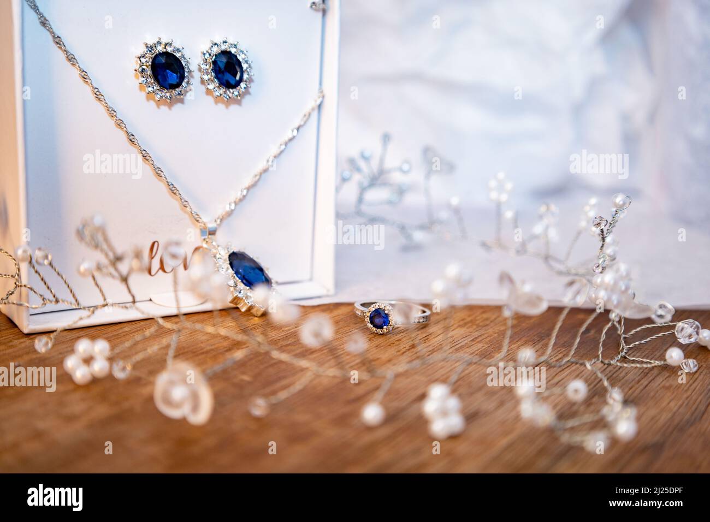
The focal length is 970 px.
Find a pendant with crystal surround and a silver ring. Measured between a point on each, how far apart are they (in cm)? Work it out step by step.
Pendant with crystal surround: pixel (241, 276), depth ≈ 25.4 cm
Silver ring: pixel (390, 314), depth ≈ 24.8 cm
Gap in the image plane ≈ 4.0 cm
Depth gap = 25.4 − 24.8 = 0.6 cm
Straight-line distance = √(gap in the image plane² + depth gap²) = √(4.0² + 0.6²) = 4.0 cm
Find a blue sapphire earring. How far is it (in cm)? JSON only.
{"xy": [164, 70], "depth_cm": 24.6}
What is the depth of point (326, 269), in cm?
27.9
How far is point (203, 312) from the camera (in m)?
0.26
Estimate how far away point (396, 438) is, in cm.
19.7
